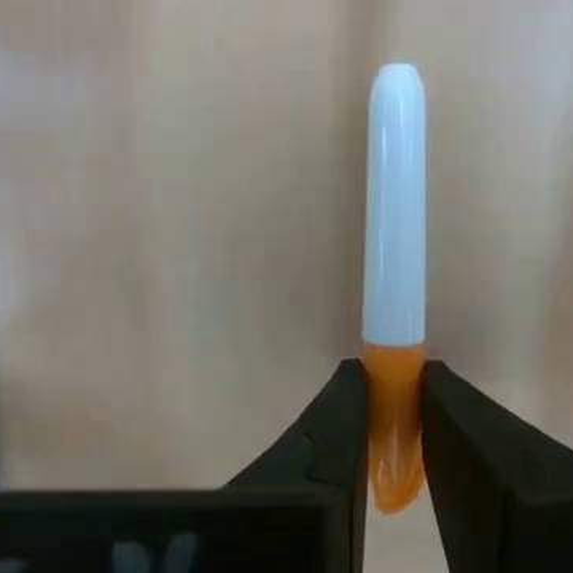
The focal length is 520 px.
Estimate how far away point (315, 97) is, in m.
0.105
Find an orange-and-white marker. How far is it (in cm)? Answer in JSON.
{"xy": [395, 206], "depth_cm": 9.4}
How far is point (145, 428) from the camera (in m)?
0.135
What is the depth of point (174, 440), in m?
0.134
